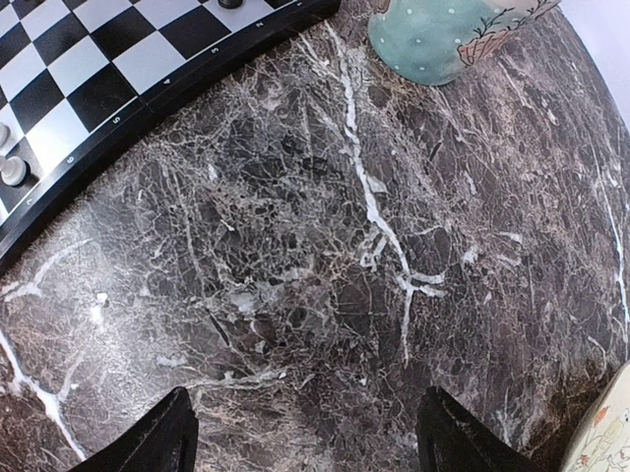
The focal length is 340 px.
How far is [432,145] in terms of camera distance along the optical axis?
0.648 ft

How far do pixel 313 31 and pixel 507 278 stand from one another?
20.8cm

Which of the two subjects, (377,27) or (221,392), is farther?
(377,27)

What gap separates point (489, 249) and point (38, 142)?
27.6 centimetres

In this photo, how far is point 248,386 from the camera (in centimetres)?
16.1

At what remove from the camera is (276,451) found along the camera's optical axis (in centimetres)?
15.8

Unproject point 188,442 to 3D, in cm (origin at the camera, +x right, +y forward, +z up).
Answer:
(-3.6, 8.6, -6.3)

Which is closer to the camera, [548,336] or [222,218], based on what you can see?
[222,218]

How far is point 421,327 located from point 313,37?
0.627ft

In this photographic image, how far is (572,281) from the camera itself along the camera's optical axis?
0.693 feet

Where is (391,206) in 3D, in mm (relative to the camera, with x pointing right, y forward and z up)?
(48, 187, 17)

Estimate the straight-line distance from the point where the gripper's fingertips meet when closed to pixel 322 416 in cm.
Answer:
8.6

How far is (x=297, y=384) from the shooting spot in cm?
16.5

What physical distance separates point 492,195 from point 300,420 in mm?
185

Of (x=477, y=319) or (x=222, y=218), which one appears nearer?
(x=222, y=218)

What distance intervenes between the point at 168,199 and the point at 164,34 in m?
0.096

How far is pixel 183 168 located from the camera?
6.61 inches

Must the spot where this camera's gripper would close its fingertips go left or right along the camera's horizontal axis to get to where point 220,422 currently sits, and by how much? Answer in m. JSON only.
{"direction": "left", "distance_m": 0.046}

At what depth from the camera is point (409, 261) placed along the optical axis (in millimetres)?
185

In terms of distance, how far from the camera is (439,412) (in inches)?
3.15

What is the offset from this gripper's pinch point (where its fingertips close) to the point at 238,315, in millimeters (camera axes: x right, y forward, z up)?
(-34, 71, 12)

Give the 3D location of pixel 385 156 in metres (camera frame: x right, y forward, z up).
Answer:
(0.046, 0.190, 0.047)

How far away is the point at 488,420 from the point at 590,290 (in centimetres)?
14.6

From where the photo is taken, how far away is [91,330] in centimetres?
14.8

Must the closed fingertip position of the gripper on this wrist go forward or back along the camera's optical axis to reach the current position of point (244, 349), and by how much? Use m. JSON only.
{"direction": "forward", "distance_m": 0.069}
